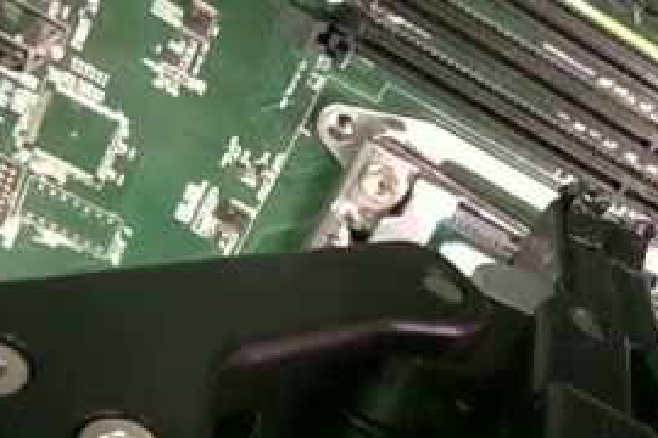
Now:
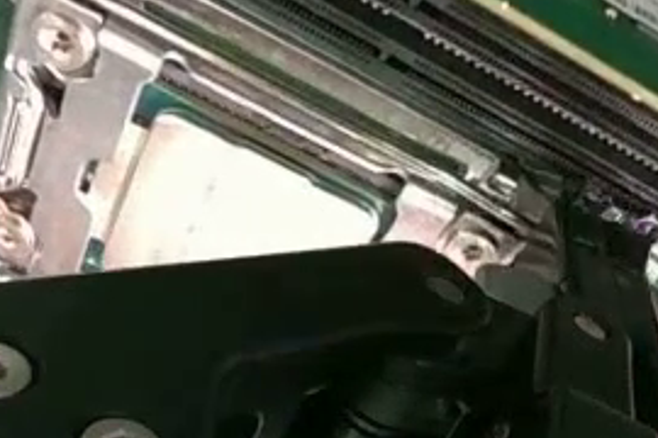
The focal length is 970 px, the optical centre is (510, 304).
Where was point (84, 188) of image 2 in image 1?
hidden
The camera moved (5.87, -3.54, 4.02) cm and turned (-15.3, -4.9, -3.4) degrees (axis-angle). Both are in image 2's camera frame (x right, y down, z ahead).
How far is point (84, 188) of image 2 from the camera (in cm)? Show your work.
In image 1: hidden, so can't triangulate
Depth: about 15.8 cm
